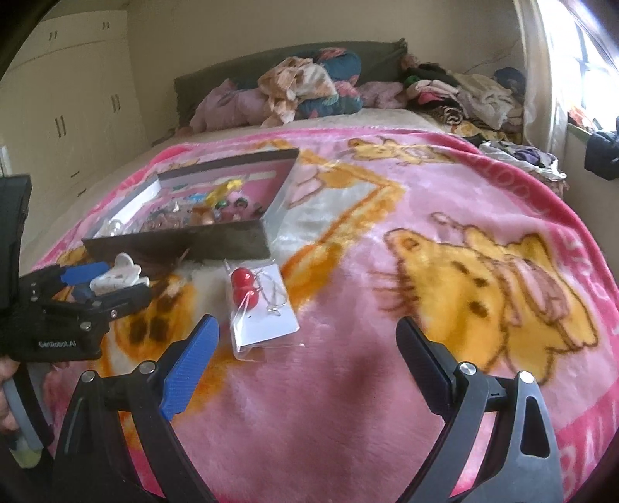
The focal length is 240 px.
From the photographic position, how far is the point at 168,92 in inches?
71.49

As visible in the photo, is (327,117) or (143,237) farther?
(327,117)

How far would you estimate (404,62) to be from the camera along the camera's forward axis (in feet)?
4.192

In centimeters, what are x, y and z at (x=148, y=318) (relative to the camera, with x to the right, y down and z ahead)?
(-13.0, 5.3, 15.7)

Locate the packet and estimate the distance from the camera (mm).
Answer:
[257,305], 146 mm

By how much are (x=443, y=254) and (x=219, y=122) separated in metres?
1.459

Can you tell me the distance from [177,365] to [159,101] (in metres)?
3.025

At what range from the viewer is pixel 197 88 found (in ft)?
5.430

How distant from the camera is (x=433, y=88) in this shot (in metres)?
1.052

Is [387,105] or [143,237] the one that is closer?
[143,237]

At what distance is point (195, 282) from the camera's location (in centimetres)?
18.5

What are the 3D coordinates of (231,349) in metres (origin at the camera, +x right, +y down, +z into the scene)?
(-0.049, 0.061, 0.138)

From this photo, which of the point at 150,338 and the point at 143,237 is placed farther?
the point at 143,237

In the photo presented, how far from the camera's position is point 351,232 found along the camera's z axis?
211 mm

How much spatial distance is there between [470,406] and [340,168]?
36.8cm

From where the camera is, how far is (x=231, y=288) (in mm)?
169

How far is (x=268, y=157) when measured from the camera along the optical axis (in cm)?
36.6

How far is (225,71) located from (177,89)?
0.581 m
